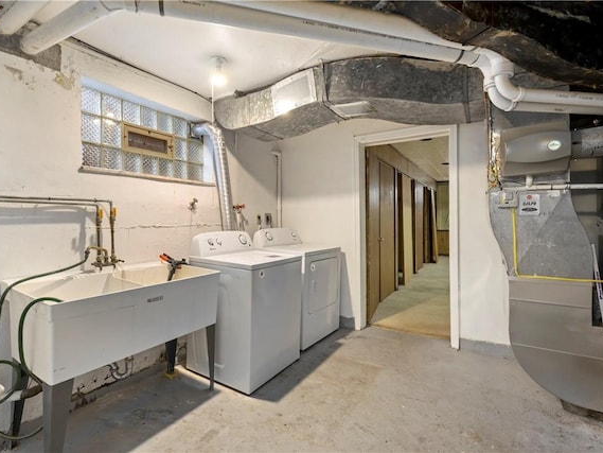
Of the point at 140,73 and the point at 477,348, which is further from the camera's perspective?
the point at 477,348

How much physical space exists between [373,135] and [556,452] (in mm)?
2670

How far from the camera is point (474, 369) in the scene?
8.14 ft

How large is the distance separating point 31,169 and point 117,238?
0.64m

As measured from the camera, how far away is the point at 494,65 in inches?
66.0

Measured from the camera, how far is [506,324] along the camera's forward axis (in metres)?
2.72

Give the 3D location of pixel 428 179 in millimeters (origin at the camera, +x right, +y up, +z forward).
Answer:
(3279, 1208, 8149)

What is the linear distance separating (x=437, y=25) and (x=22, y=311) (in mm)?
2366

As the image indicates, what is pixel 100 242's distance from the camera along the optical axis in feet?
6.79

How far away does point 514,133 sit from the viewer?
6.80ft

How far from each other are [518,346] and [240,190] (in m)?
2.61

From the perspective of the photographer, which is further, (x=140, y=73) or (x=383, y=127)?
(x=383, y=127)

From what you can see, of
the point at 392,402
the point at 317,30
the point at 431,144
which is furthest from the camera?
the point at 431,144

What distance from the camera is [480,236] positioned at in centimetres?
279

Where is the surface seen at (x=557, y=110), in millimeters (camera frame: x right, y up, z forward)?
(1492, 674, 1859)

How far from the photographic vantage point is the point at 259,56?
219 centimetres

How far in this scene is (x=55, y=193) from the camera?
1868 mm

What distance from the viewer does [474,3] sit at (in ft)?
4.34

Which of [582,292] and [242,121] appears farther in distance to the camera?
[242,121]

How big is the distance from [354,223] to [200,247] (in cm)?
163

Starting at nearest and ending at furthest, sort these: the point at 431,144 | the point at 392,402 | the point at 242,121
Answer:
the point at 392,402 → the point at 242,121 → the point at 431,144

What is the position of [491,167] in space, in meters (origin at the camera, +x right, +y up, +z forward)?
(1.33, 0.42, 2.22)

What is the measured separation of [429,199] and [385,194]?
194 inches
